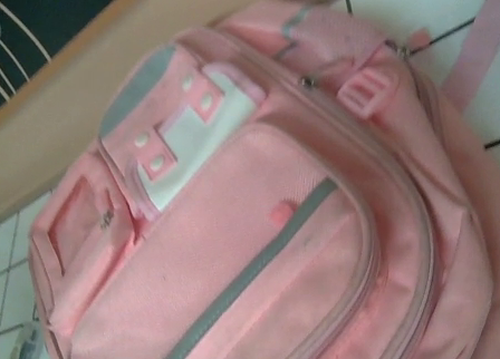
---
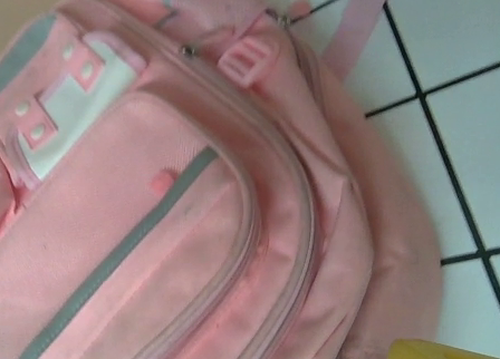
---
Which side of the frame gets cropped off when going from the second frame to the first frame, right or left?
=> right
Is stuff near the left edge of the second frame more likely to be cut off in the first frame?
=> no
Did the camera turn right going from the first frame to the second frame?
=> yes
